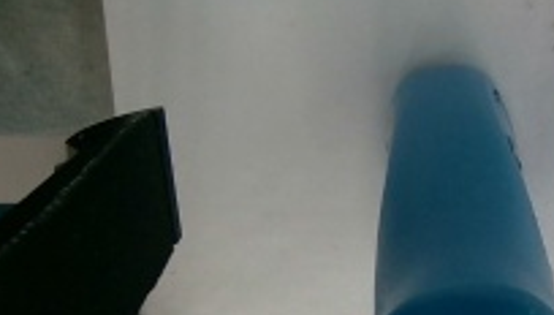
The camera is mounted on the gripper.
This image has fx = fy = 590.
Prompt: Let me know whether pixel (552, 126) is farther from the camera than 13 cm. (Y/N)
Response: Y

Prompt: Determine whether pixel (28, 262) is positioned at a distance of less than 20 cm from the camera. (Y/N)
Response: Y

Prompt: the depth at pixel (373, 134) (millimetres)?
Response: 252 mm

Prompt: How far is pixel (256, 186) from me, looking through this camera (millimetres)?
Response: 275 mm

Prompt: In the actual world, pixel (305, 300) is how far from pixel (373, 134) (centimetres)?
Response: 9.4 cm

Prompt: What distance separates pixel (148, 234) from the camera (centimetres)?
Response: 9.8 cm

